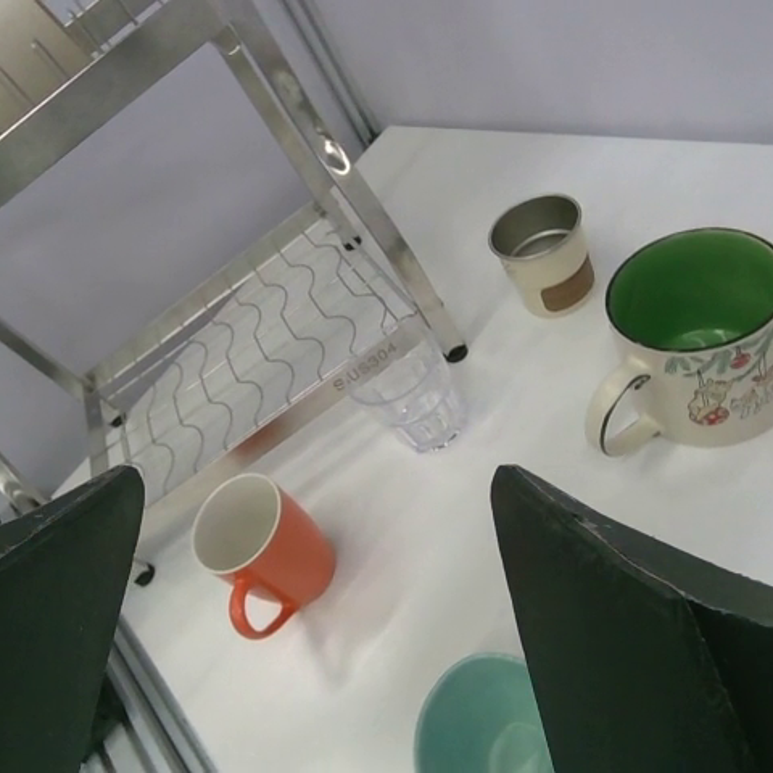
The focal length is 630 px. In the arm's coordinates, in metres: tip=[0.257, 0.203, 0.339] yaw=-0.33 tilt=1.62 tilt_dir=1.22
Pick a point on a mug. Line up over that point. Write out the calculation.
Mug: pixel (698, 305)
Going straight down, the gripper lands at: (588, 771)
Error right in the image: about 0.160 m
Error up in the image: about 0.261 m
Image right, in the arm's axes = (cos(yaw), sin(yaw)) = (cos(-0.33), sin(-0.33)) = (0.946, -0.324)
Image up, in the arm's axes = (-sin(yaw), cos(yaw)) = (0.324, 0.946)
Move = error right * image right + error up * image up = 0.160 * (0.946, -0.324) + 0.261 * (0.324, 0.946) = (0.236, 0.195) m
Target = tip + move = (0.257, 0.203) + (0.236, 0.195) = (0.493, 0.398) m
Length of the move = sqrt(0.236^2 + 0.195^2) = 0.306 m
Lined up to begin with (within 0.02 m)? 0.306 >= 0.02, so no
